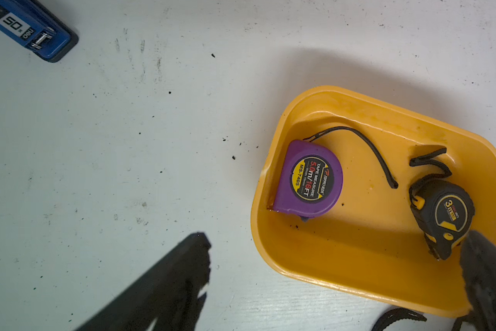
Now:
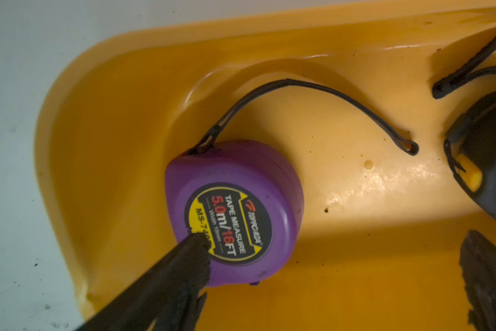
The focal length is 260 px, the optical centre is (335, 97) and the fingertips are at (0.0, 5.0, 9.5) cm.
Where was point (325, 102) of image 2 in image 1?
[361, 147]
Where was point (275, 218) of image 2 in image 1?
[335, 183]
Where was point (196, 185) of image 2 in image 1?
[307, 153]
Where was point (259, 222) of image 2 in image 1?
[327, 182]
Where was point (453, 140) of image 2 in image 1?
[414, 188]
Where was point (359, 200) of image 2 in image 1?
[361, 205]
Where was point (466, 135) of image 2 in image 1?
[420, 187]
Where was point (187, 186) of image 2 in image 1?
[301, 152]
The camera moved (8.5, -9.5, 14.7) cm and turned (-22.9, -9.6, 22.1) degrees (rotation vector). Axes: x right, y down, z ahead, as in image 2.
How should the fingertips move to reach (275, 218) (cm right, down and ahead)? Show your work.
Match in image 1: (335, 183)
Lens distortion: small
With the camera's turn undone = (335, 183) rotated by (22.9, 9.6, -22.1) degrees = (390, 65)
Parallax in y = 65 - 218 = -153 px
Pixels from centre = 65 - 97 = -32 px
Depth = (focal length * move down - pixels from centre * move ahead) / parallax = (260 * (-9.5) - (-32) * 14.7) / (-153) = (-2470 - (-470.4)) / (-153) = -1999.6 / (-153) = 13.1 cm
Right of the camera ~ -3.0 cm
Down from the camera ~ 5.7 cm
From the fingertips = (right, down, depth) - fingertips = (-3.0, 5.7, 13.1) - (0.0, 5.0, 9.5) = (-3.0, 0.7, 3.6) cm
Would the fingertips close on that exact spot? no
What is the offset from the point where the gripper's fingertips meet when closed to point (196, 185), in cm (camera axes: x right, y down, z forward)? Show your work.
Match in image 1: (307, 153)
Lens distortion: small
With the camera's turn undone = (307, 153) rotated by (22.9, 9.6, -22.1) degrees = (353, 48)
Parallax in x = 353 - 196 = 157 px
Pixels from centre = 353 - 335 = 18 px
Depth = (focal length * move right - pixels from centre * move ahead) / parallax = (260 * 8.5 - 18 * 14.7) / 157 = (2210 - 264.6) / 157 = 1945.4 / 157 = 12.4 cm
Right of the camera ~ -6.6 cm
Down from the camera ~ 4.0 cm
From the fingertips = (right, down, depth) - fingertips = (-6.6, 4.0, 12.4) - (0.0, 5.0, 9.5) = (-6.6, -1.0, 2.9) cm
Would the fingertips close on that exact spot? no
